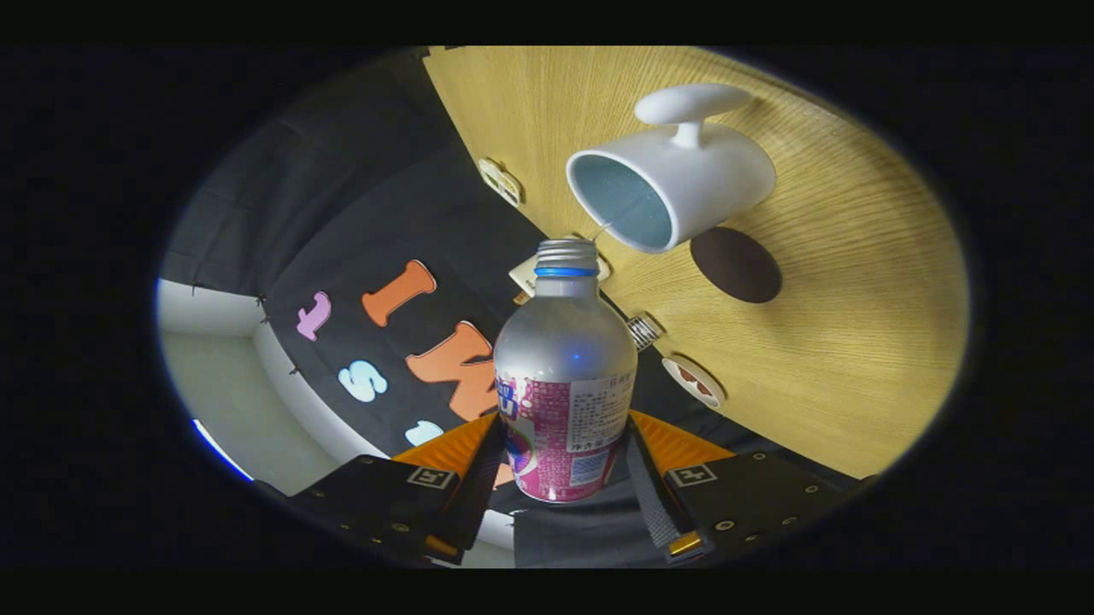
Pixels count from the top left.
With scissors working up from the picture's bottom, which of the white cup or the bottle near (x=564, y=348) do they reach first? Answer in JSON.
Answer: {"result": "the bottle"}
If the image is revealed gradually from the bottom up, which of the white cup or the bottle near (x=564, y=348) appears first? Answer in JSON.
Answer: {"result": "the bottle"}
